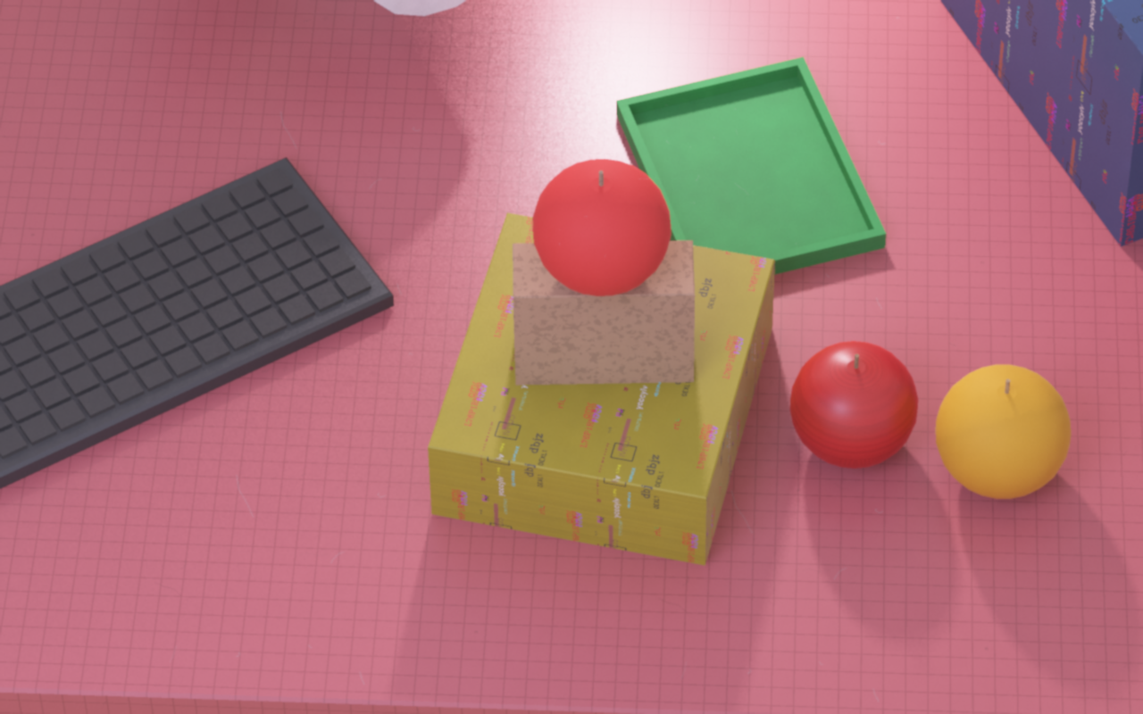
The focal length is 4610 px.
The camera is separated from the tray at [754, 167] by 2.80 m.
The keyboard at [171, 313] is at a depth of 2.72 m.
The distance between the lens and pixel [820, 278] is 2.75 m.
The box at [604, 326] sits 2.58 m from the camera.
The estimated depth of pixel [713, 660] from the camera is 2.57 m.
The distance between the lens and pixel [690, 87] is 2.83 m.
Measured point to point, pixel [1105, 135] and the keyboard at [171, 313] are 0.56 m apart.
